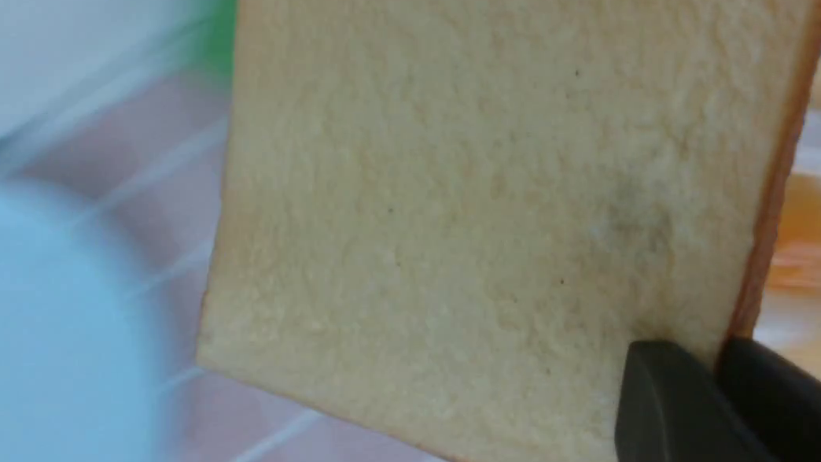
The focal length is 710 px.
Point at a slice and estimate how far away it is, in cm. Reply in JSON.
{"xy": [491, 162], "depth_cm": 11.9}
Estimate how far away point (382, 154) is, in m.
0.12
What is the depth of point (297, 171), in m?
0.13
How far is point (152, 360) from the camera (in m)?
0.28
